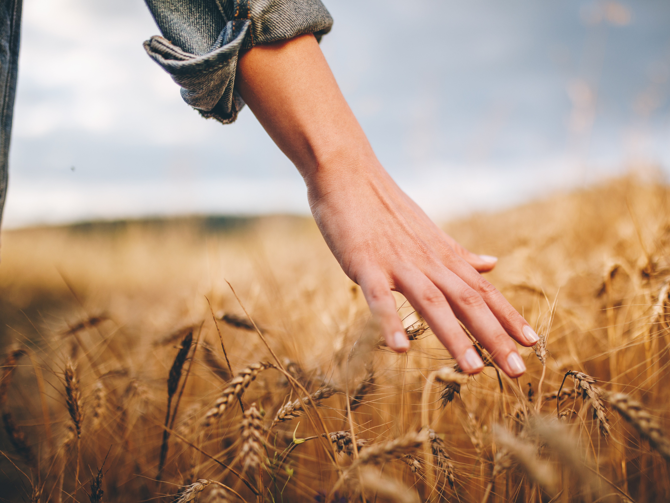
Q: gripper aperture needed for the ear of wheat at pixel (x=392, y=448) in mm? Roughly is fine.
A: Approximately 12 millimetres
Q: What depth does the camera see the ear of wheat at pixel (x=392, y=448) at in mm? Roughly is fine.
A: Approximately 263 millimetres
